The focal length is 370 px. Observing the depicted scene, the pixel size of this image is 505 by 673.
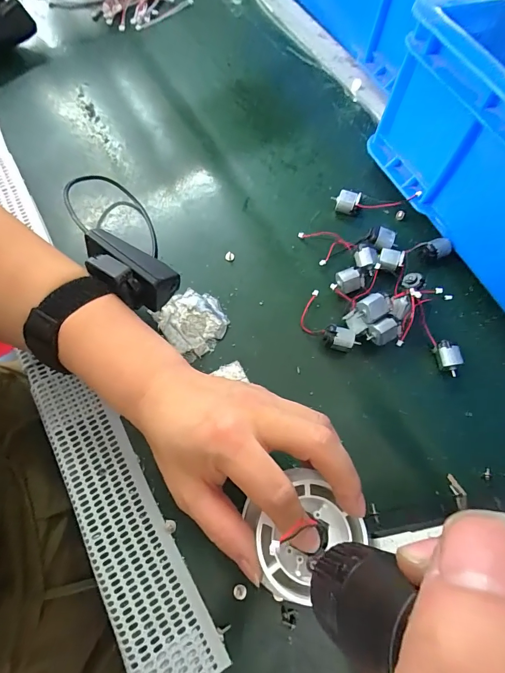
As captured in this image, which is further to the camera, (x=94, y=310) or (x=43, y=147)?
(x=43, y=147)

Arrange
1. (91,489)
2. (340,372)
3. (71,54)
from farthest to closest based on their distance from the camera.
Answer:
(71,54)
(340,372)
(91,489)

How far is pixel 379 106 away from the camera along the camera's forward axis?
417mm

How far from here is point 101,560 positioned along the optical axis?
244mm

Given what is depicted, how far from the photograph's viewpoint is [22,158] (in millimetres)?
387

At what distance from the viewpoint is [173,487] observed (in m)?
0.198

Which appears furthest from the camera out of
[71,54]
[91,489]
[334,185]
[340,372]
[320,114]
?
[71,54]

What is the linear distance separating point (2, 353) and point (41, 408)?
0.105 m

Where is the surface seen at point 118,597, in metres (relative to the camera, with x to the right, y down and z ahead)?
(-0.085, 0.165, 0.236)

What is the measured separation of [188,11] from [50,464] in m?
0.592

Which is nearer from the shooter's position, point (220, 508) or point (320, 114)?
point (220, 508)

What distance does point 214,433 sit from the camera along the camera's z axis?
0.584 ft

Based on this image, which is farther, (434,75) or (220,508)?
(434,75)

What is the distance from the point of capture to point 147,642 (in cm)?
22.8

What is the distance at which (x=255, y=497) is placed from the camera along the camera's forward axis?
0.556 ft

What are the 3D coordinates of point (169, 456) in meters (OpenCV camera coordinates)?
(-0.044, 0.063, 0.197)

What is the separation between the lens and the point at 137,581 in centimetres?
24.1

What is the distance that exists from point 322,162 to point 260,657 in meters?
0.412

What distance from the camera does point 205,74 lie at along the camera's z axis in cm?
46.5

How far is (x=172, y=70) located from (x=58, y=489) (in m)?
0.495

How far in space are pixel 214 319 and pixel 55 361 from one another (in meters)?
0.125

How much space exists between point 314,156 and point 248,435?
0.326m

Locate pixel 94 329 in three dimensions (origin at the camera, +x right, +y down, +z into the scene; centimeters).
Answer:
(-9.9, -0.5, 23.4)
